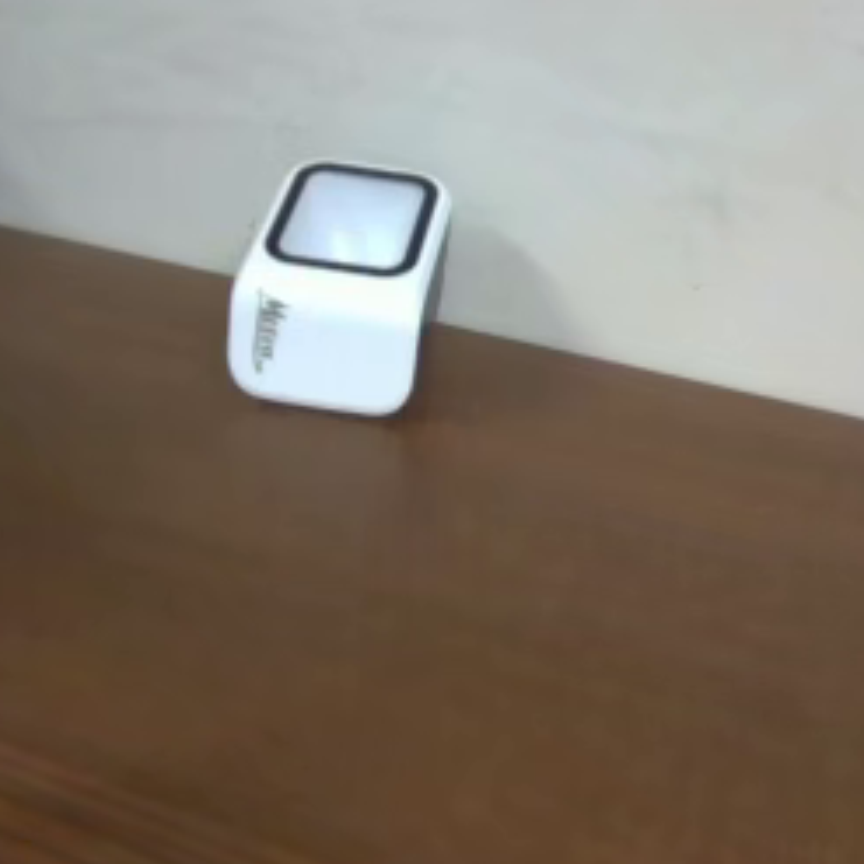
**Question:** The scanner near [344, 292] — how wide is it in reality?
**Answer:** 9.2 centimetres

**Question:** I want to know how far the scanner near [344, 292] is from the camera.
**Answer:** 53.1 centimetres

